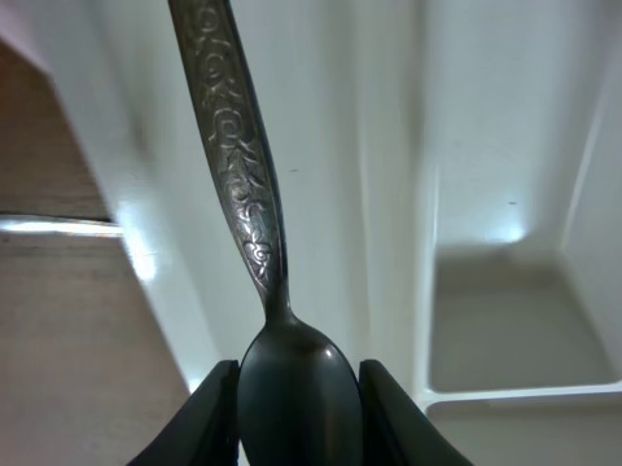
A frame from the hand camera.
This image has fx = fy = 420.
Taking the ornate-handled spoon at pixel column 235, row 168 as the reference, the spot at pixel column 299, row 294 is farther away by 135 mm.
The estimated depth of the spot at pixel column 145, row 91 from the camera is 152 mm.
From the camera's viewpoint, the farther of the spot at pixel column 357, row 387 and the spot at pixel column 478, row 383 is the spot at pixel column 478, row 383.
